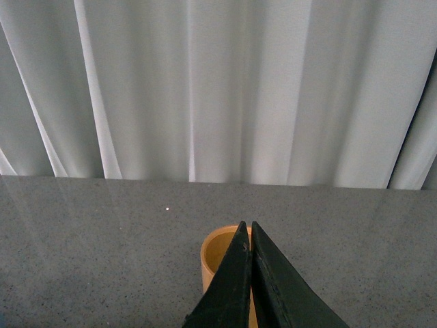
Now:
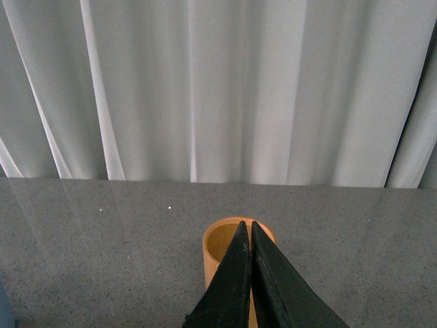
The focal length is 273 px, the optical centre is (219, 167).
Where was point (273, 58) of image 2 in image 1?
[275, 55]
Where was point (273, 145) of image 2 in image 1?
[274, 145]
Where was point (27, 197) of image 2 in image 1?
[21, 196]
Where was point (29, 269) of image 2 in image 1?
[22, 274]
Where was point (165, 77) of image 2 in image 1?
[163, 74]
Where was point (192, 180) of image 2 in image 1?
[190, 180]
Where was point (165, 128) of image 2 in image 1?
[163, 126]
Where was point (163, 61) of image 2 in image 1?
[161, 57]
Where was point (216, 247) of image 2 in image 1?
[214, 256]
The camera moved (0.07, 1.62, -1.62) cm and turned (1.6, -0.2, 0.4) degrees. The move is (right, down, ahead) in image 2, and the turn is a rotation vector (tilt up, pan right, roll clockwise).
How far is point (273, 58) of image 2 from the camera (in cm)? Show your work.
Same point in image 1: (275, 55)
Lens distortion: small
Corrected for the turn = (275, 55) rotated by (-1.6, 0.2, -0.4) degrees = (275, 63)
Shift in y = 63 − 58 = 5 px, too small to triangulate
Depth by eye ≈ 50.4 cm
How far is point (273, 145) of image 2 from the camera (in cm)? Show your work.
Same point in image 1: (274, 145)
Lens distortion: small
Corrected for the turn = (274, 145) rotated by (-1.6, 0.2, -0.4) degrees = (275, 152)
Shift in y = 152 − 145 = 7 px, too small to triangulate
Depth by eye ≈ 59.5 cm
